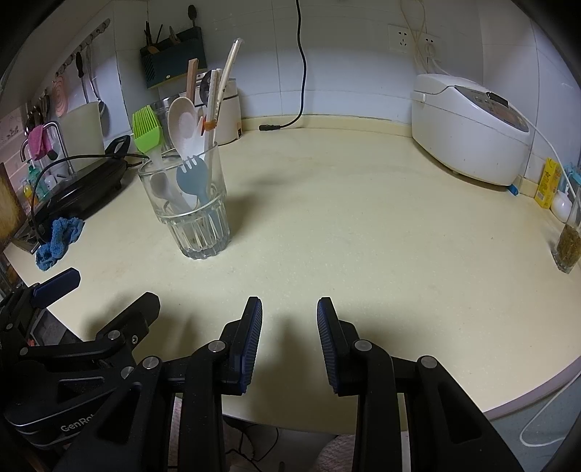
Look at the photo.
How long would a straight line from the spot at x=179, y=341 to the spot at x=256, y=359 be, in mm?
Around 66 mm.
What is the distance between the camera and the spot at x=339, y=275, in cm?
Maybe 19.9 cm.
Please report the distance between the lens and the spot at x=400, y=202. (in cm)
The camera is 28.4 cm from the spot at x=400, y=202.
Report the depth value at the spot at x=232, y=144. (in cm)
Estimated at 55.0 cm.
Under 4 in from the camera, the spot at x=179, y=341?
No.
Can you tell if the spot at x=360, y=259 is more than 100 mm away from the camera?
Yes.
